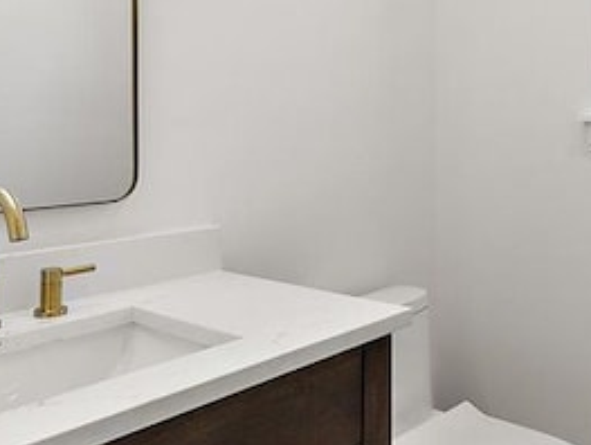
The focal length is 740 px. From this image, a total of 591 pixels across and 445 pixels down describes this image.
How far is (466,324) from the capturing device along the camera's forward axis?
2.26 metres

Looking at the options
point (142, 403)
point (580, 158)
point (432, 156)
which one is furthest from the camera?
point (432, 156)

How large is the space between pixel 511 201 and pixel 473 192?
13cm

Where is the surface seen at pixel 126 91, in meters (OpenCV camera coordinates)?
(-0.32, -0.26, 1.52)

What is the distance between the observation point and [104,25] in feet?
4.87

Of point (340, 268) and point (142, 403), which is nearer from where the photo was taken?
point (142, 403)

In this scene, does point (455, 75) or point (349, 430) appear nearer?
point (349, 430)

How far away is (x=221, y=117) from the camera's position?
5.54 feet

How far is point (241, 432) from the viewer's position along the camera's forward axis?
3.49 ft

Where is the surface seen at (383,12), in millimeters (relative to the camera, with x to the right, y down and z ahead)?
(246, -594, 2036)

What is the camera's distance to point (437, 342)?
235 cm

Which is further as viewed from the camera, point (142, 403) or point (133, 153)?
point (133, 153)

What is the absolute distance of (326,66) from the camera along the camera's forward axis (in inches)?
74.8

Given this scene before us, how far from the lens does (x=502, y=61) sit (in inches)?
80.4

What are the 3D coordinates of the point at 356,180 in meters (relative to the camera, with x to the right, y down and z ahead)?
(0.17, -0.11, 2.01)

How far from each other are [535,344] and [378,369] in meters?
1.00

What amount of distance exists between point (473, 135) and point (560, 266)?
1.51 feet

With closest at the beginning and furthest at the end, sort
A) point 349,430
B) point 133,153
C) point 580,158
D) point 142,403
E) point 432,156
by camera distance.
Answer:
point 142,403
point 349,430
point 133,153
point 580,158
point 432,156

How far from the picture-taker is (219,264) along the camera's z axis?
66.6 inches

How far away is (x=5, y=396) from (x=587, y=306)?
4.59ft

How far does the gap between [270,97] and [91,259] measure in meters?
0.56

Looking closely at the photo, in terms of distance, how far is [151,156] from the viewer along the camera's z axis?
5.20ft

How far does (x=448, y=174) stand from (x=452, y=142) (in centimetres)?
10
